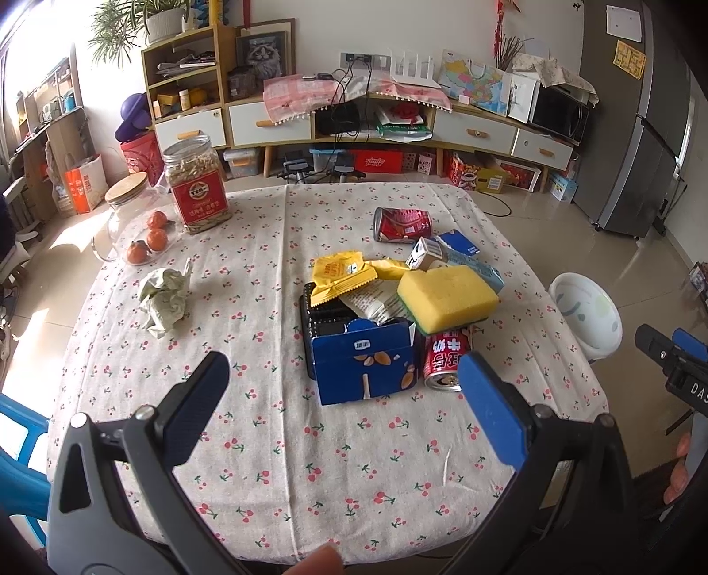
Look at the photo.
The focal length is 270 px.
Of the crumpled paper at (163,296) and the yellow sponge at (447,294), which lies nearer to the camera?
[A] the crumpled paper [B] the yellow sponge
B
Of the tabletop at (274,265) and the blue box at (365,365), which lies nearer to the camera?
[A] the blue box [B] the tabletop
A
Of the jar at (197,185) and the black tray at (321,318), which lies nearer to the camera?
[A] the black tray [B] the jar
A
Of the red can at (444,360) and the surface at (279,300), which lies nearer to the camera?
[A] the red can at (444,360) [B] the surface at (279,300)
A
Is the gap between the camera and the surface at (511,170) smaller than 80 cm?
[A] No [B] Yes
A
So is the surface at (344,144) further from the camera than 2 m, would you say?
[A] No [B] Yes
A
